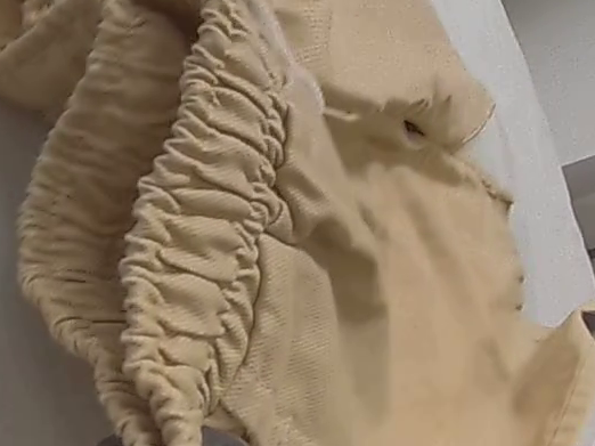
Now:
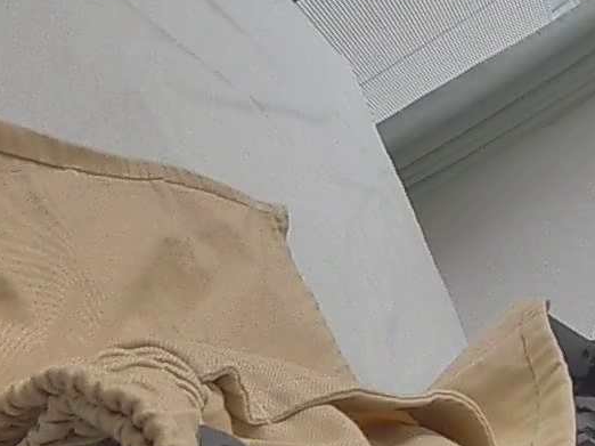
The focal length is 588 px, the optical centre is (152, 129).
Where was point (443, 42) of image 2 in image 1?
out of view
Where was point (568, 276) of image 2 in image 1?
out of view
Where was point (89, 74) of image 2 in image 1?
out of view
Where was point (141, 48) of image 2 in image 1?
out of view
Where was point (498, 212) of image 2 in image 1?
out of view
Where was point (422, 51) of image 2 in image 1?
out of view
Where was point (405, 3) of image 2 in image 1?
out of view
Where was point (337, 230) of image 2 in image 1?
out of view
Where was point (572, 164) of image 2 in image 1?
out of view
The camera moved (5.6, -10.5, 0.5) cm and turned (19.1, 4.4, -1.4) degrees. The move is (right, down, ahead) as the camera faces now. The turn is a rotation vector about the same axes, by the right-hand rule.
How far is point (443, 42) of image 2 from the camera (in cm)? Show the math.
Match in image 1: out of view, so can't triangulate
Depth ≈ 167.2 cm
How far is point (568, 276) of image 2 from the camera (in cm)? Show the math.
Match in image 1: out of view, so can't triangulate
Depth ≈ 161.6 cm
